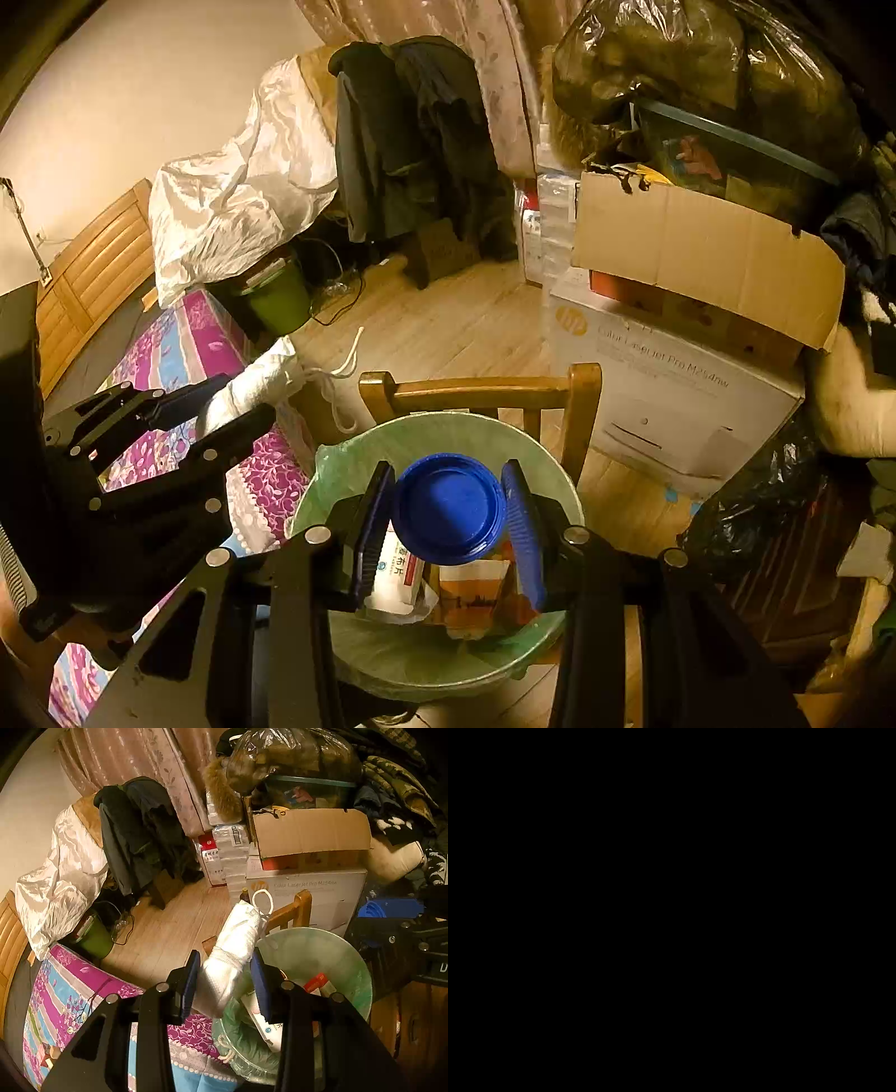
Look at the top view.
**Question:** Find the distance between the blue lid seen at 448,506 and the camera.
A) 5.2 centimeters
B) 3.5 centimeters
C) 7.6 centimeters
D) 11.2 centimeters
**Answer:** D

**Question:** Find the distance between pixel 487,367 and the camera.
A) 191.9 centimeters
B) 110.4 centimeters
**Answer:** B

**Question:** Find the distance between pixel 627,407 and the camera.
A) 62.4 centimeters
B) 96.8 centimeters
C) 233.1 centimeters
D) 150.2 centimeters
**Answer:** A

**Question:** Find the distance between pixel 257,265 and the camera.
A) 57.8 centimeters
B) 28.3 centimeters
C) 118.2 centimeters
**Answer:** C

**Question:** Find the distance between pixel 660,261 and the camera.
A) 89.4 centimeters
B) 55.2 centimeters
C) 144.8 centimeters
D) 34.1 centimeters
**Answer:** D

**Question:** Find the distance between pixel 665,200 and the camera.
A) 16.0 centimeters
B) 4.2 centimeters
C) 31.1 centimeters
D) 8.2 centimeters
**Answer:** C

